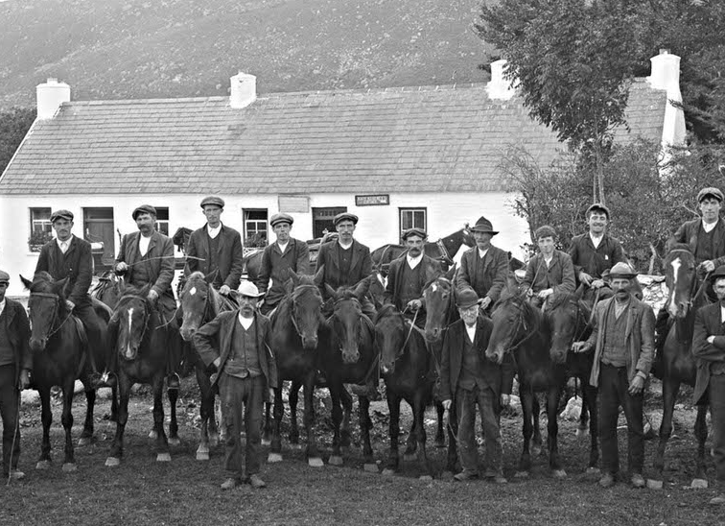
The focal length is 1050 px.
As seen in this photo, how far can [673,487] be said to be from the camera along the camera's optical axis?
35.5 ft

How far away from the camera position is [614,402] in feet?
35.7

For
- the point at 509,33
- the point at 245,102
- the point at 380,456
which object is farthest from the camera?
the point at 245,102

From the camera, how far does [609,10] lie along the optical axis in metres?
28.8

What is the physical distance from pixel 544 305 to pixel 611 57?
27.8 feet

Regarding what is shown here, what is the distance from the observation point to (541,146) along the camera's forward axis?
28.6 m

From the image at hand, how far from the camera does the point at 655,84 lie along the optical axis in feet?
94.0

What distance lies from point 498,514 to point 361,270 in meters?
4.02

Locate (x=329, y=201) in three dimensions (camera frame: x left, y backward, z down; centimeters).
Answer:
(93, -2966, -174)

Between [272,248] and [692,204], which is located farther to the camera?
[692,204]

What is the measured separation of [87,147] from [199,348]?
77.9 ft

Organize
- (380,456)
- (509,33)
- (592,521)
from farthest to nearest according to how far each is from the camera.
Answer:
(509,33)
(380,456)
(592,521)

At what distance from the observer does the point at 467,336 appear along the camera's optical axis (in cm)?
1112

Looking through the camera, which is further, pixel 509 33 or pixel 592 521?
pixel 509 33

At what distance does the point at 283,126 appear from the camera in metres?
32.4

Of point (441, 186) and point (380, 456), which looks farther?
point (441, 186)

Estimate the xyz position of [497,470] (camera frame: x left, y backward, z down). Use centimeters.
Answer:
(-143, -1116, 220)

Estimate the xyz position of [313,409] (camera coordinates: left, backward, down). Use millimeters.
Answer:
(580, -12354, 1716)

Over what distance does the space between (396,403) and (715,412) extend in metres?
3.53

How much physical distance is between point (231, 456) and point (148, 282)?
294 cm

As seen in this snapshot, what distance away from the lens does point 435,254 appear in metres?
17.3

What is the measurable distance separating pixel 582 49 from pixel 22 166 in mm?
20149

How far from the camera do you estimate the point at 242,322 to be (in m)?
10.7
